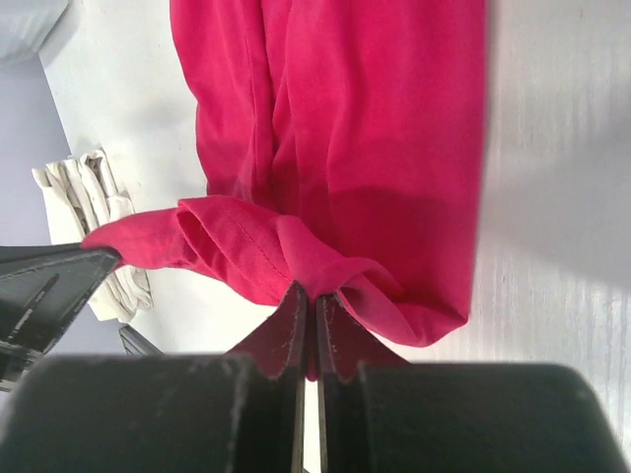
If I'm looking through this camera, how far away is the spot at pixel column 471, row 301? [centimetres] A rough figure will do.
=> 17 cm.
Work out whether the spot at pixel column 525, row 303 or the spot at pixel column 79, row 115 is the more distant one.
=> The spot at pixel column 79, row 115.
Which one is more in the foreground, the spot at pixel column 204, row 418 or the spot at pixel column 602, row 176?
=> The spot at pixel column 204, row 418.
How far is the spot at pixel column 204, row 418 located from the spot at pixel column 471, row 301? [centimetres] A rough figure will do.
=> 16 cm.
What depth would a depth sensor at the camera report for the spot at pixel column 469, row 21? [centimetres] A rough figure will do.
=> 13 cm.
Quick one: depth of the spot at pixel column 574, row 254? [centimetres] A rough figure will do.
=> 14 cm.
